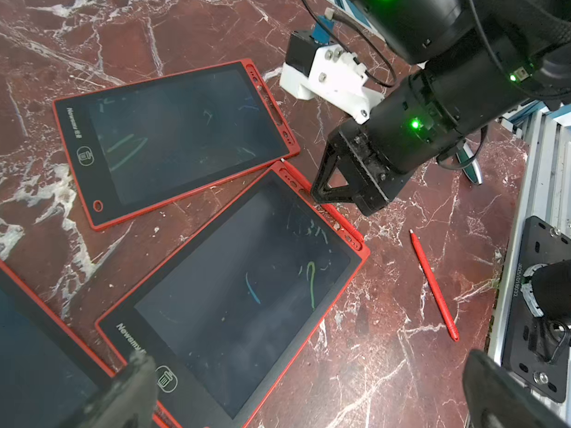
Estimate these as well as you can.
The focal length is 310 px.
**How far forward must the end effector still travel before its fingertips come level with the tablet @ column 160, row 138? In cm, please. Leave out the unit.**
25.9

**For the next grasp on the tablet @ column 160, row 138, shift left or shift right?**
left

**How far does the arm still need to advance before the fingertips are even with the red stylus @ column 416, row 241? In cm, please. Leave out the unit.**
23.7

**Which way should I jog the tool to line it up with the red stylus, left or right?**
right

